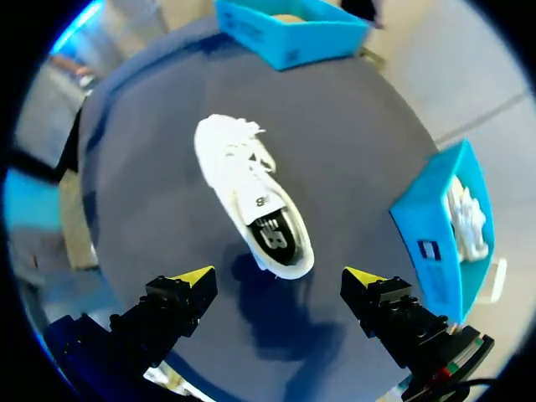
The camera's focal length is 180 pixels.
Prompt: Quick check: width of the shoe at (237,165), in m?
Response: About 0.070 m

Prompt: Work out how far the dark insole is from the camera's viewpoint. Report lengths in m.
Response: About 0.261 m

